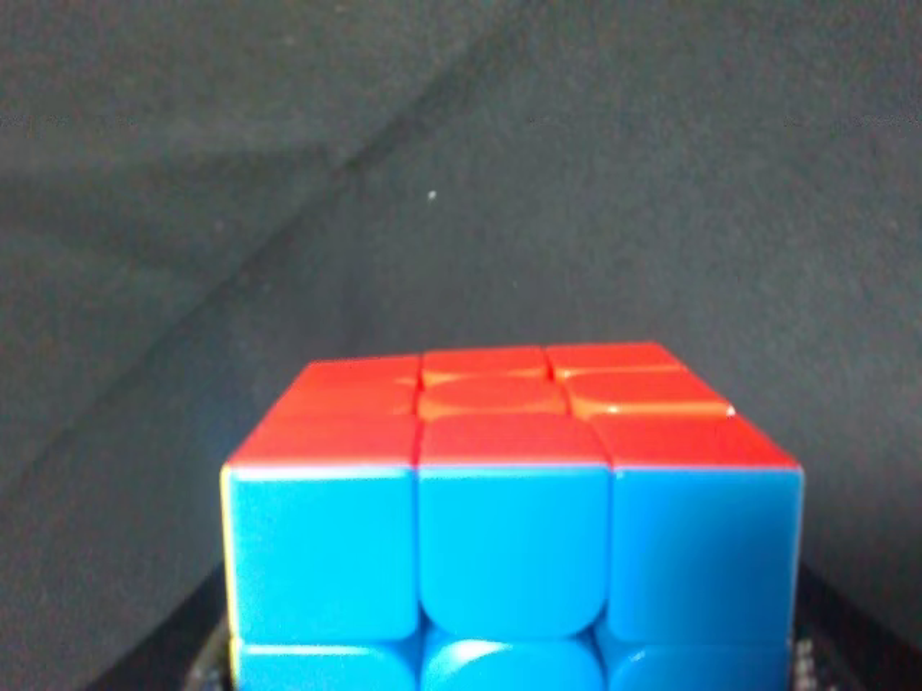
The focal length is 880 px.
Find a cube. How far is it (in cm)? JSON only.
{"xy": [513, 485], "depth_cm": 8.4}
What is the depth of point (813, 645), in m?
0.099
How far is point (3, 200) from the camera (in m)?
0.157
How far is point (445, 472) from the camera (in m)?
0.084
